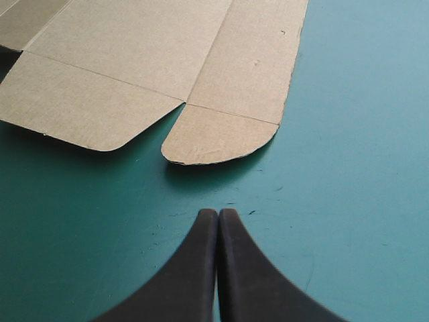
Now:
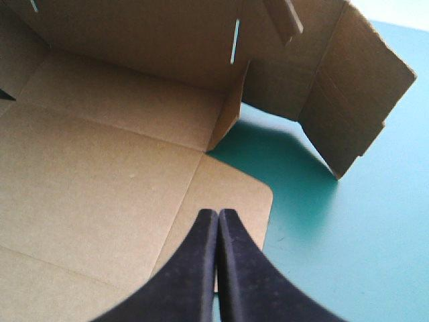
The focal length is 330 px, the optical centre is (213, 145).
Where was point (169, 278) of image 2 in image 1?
on the gripper
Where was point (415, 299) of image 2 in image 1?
out of view
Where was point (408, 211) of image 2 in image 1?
out of view
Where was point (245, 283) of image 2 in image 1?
on the gripper
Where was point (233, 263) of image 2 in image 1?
on the gripper
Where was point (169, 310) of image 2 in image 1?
on the gripper
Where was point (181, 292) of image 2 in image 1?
on the gripper
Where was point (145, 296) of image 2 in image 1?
on the gripper
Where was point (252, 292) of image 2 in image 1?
on the gripper
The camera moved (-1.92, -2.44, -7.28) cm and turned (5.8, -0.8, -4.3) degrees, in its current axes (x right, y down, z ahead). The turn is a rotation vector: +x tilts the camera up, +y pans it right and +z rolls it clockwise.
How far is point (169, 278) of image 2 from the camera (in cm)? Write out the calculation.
Match in image 1: it moves with the camera, so can't triangulate
Estimated depth: about 7.5 cm
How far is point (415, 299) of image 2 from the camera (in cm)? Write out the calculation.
Match in image 1: out of view, so can't triangulate
Estimated depth: about 29.0 cm
